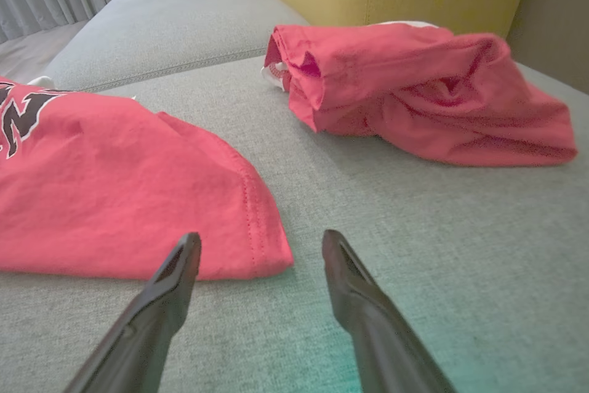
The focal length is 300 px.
Operator: Determine the physical width of the red garment.
A: 1.6 in
B: 2.5 in
Robot: B
Operator: How long is the red garment in actual size?
A: 29.4 in
B: 12.3 in
C: 8.0 in
D: 19.0 in
Robot: C
